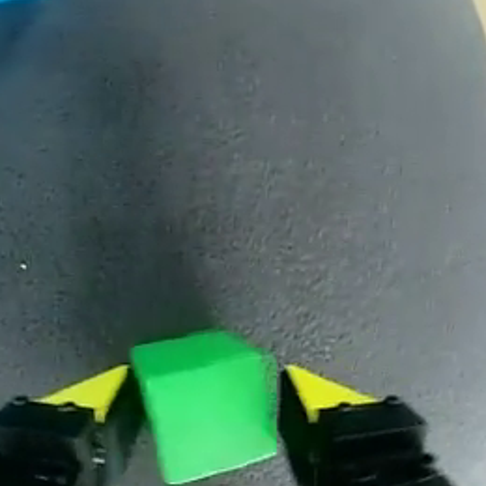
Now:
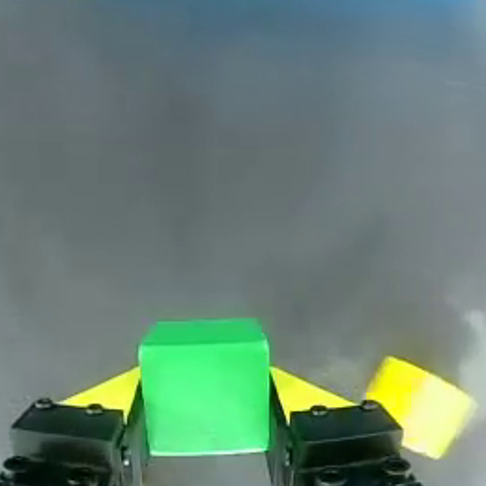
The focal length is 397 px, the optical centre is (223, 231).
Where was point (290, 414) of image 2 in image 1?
on the gripper
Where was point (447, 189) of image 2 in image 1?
out of view
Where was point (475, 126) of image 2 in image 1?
out of view
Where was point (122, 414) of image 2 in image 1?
on the gripper
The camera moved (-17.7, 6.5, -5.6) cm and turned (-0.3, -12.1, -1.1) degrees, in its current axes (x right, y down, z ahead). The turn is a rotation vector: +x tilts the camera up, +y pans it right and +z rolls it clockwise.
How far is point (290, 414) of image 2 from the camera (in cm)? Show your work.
Match in image 1: it moves with the camera, so can't triangulate
Depth ≈ 8.3 cm
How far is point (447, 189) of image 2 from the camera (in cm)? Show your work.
Match in image 1: out of view, so can't triangulate
Depth ≈ 15.5 cm
